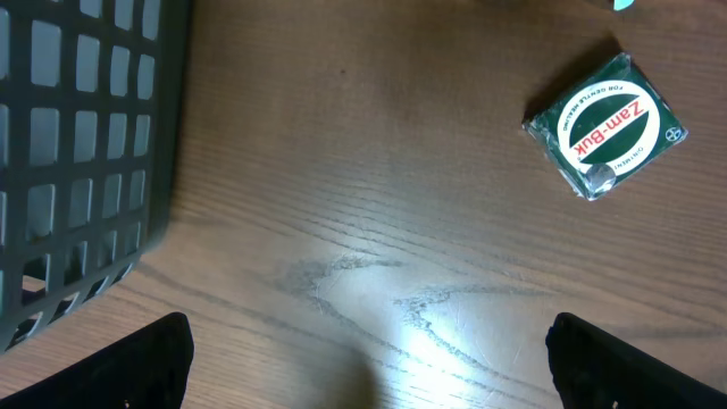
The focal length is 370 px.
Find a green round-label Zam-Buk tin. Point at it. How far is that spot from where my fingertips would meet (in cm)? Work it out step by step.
Where the fingertips would meet: pixel (362, 336), depth ≈ 9.5 cm
Green round-label Zam-Buk tin: pixel (609, 126), depth ≈ 21.4 cm
Forward = object depth - fingertip depth = 21.4 - 9.5 = 11.9 cm
Right of the fingertips ≈ 14.3 cm
Down from the fingertips ≈ -8.0 cm
Distance = √(forward² + right² + down²) = √(11.9² + 14.3² + (-8.0)²) = 20.3 cm
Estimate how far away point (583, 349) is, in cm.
8.0
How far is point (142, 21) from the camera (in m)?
0.213
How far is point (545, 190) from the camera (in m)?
0.250
